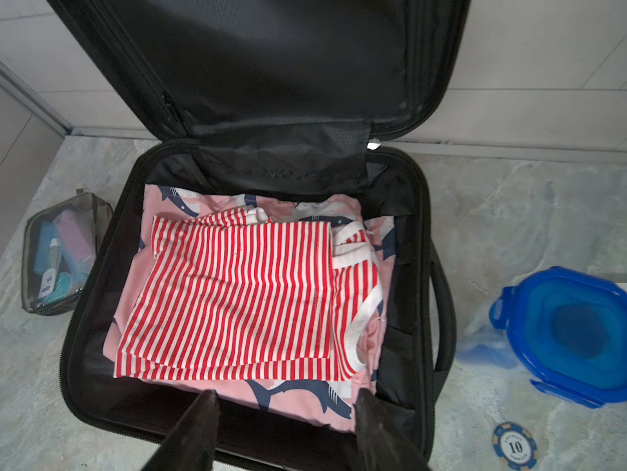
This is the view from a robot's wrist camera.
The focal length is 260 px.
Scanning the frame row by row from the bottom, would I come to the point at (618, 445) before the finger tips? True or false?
True
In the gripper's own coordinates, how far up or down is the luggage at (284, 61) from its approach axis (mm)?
Up: 129 mm
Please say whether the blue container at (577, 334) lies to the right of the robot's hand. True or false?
True
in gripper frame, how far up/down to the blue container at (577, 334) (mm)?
Down: 53 mm
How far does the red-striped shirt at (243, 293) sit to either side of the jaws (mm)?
Left: 43 mm
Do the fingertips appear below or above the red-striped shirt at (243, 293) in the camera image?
Below
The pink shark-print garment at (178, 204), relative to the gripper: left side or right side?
Left
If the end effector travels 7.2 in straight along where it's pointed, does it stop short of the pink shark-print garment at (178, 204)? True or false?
True
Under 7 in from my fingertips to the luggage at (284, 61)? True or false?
False
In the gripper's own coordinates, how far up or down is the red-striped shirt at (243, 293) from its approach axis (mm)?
Down: 103 mm
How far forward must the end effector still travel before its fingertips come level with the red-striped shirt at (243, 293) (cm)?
21.0 cm
